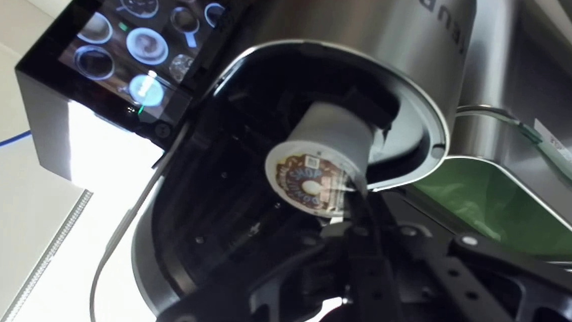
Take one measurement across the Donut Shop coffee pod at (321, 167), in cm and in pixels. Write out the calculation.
Real span ≈ 5.7 cm
Endpoints: (289, 203), (364, 120)
Span in the image = √((364 - 289)² + (203 - 120)²) = 112 px
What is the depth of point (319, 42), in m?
0.145
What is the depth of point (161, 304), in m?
0.180
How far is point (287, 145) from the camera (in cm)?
16.6
